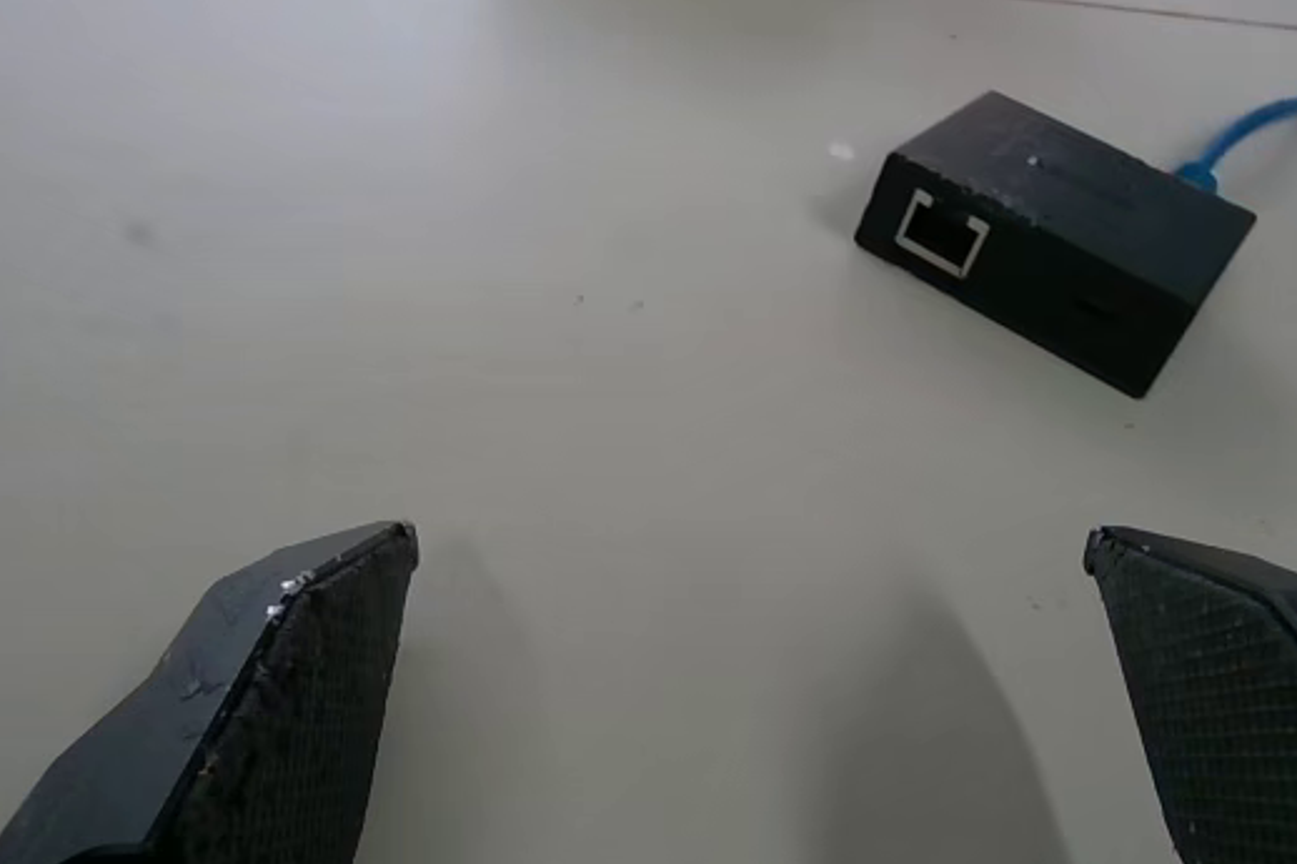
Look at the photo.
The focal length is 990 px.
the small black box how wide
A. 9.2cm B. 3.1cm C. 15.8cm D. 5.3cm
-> D
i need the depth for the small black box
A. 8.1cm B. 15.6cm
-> B
